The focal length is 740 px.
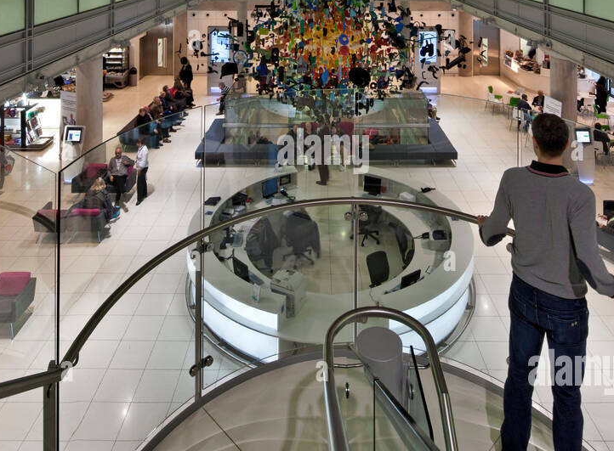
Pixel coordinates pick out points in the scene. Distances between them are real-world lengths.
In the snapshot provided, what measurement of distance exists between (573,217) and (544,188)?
21cm

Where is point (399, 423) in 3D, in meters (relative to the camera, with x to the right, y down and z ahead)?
(0.51, 1.09, 4.12)

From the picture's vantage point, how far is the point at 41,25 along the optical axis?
14.0 metres

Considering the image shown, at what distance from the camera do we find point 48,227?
29.5 feet

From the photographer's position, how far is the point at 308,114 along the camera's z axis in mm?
12349

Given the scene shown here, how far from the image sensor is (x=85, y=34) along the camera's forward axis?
16.9 meters

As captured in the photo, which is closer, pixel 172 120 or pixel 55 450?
pixel 55 450

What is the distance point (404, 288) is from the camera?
35.9 feet

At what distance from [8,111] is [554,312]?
75.5 ft

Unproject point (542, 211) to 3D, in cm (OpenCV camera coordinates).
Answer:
(122, -8, 378)

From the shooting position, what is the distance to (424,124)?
15358 millimetres

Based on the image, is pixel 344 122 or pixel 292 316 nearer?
pixel 292 316

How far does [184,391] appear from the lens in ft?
29.5

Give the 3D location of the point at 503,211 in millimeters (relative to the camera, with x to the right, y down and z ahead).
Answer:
(1045, -73, 3887)

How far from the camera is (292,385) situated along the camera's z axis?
254 inches

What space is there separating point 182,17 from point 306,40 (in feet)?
85.7

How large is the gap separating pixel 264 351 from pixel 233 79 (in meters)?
24.5

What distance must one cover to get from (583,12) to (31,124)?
53.6 feet

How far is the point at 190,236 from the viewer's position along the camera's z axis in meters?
5.53

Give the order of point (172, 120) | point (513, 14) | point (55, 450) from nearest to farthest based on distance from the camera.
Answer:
point (55, 450) < point (172, 120) < point (513, 14)

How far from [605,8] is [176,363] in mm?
11494

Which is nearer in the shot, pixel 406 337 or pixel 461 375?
pixel 461 375

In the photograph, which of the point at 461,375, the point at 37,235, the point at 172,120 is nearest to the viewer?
the point at 461,375
